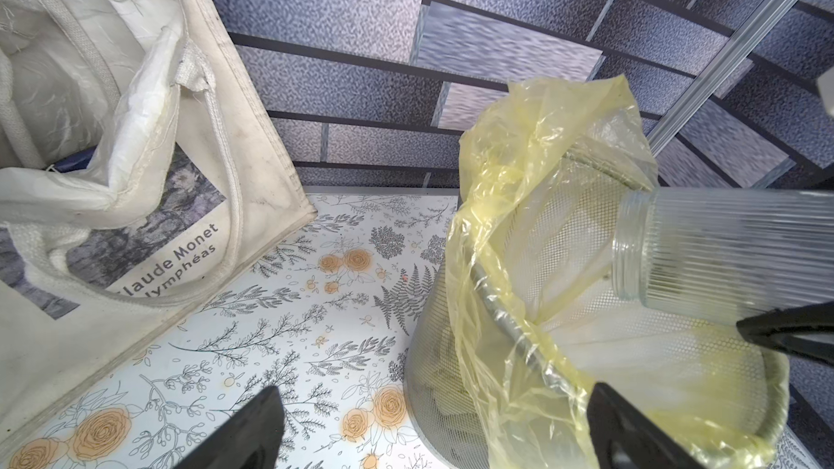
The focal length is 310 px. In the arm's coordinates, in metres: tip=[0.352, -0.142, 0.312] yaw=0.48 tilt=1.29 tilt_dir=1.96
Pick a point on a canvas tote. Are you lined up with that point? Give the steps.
Canvas tote: pixel (152, 79)
Going straight down, the gripper lands: below the image
Gap right in the image ≈ -0.222 m
Gap up in the image ≈ 0.228 m
Image right, in the arm's axes = (cos(yaw), sin(yaw)) = (cos(0.48), sin(0.48)) = (0.887, 0.462)
Image up, in the arm's axes = (-sin(yaw), cos(yaw)) = (-0.462, 0.887)
Move = gap right × image right + gap up × image up = -0.222 × (0.887, 0.462) + 0.228 × (-0.462, 0.887) = (-0.302, 0.100) m
New position = tip + move = (0.352, -0.142) + (-0.302, 0.100) = (0.050, -0.042) m
Distance to move = √((-0.302)² + 0.100²) = 0.318 m
Lined up (within 0.02 m)? 0.318 ≥ 0.02, so no
